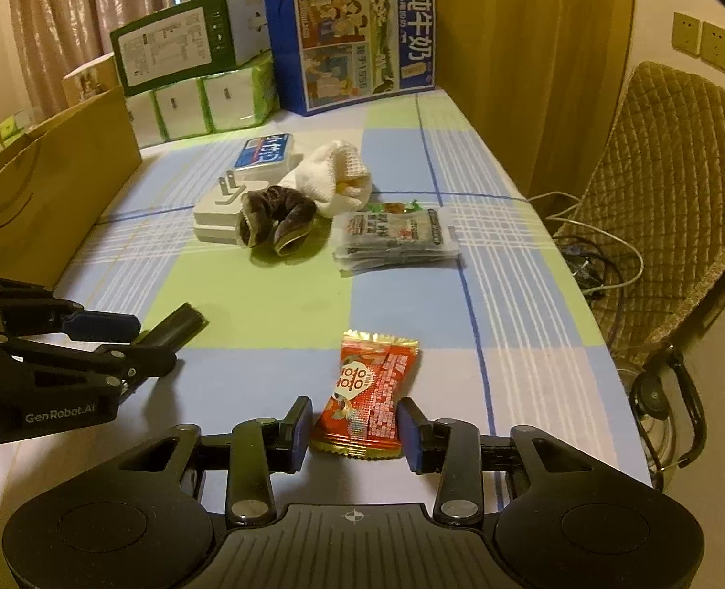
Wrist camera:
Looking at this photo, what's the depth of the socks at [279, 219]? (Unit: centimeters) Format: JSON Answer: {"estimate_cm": 24.9}
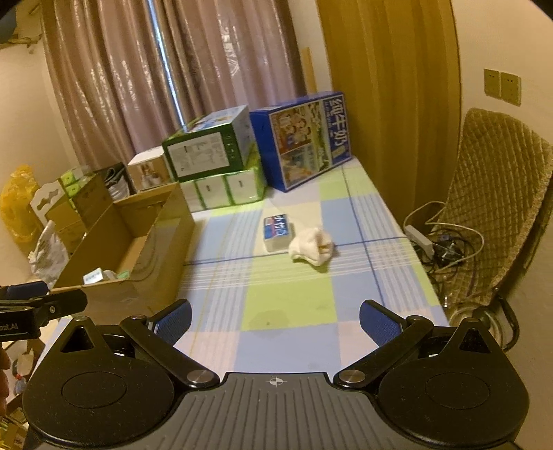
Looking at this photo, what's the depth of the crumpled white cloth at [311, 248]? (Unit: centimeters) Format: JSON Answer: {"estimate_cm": 43.3}
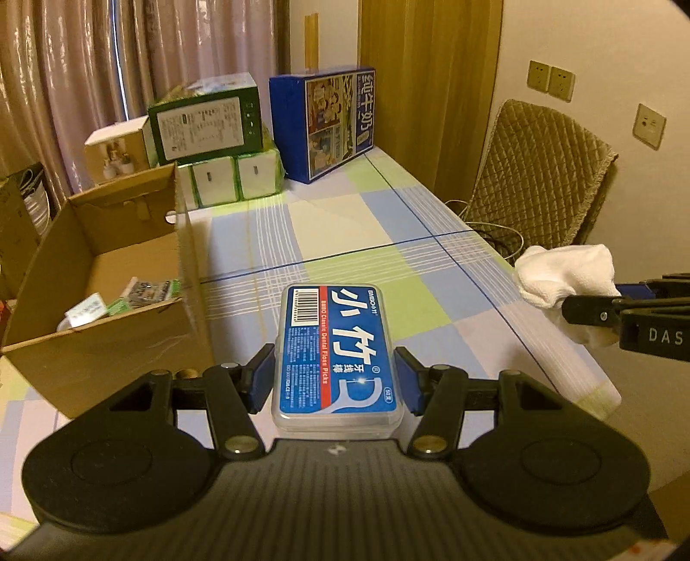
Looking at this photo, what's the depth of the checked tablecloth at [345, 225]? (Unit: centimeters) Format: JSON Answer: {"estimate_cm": 54.6}
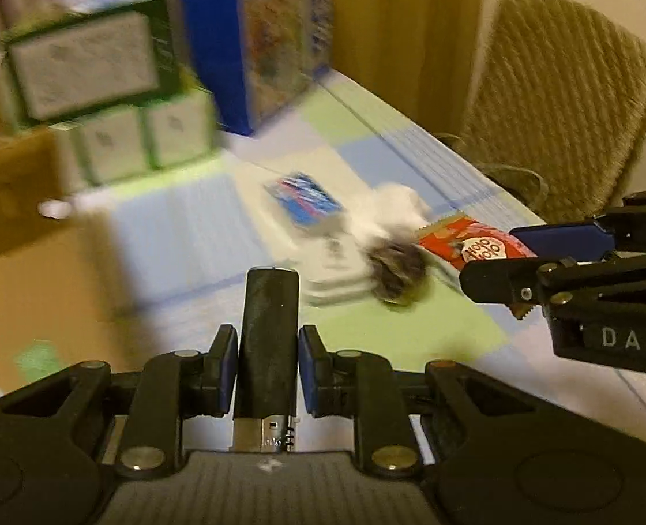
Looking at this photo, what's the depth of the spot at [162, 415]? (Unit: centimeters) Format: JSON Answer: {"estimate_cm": 7.2}
